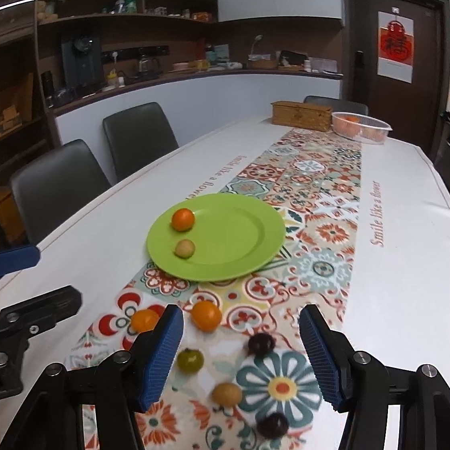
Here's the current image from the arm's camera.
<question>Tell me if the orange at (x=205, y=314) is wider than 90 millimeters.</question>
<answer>nope</answer>
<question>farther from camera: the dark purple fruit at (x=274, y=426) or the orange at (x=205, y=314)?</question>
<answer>the orange</answer>
